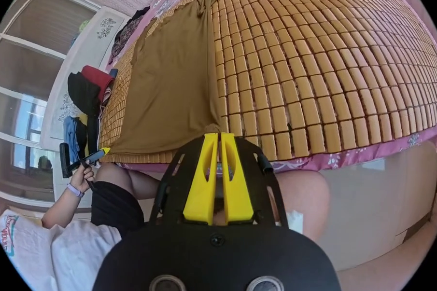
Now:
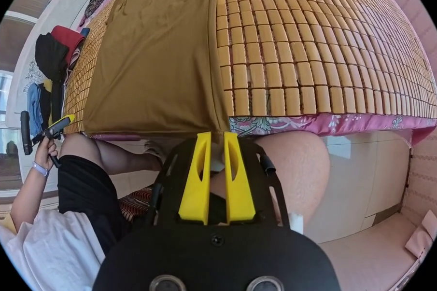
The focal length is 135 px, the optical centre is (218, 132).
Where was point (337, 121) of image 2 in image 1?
[338, 157]
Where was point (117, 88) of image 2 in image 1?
[143, 130]
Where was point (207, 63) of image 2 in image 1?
[208, 114]
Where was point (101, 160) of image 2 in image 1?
[132, 187]
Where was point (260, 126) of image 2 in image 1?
hidden
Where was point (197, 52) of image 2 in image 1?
[201, 103]
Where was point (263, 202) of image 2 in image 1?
on the gripper
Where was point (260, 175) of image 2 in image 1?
on the gripper
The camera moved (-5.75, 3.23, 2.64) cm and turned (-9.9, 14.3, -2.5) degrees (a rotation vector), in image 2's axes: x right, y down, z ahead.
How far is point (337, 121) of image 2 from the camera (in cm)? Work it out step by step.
Match in image 1: (338, 157)
Lens distortion: too large to triangulate
Depth by eye ~ 16.5 cm
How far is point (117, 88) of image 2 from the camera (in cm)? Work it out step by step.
Match in image 1: (143, 130)
Lens distortion: too large to triangulate
Depth by eye ~ 26.5 cm
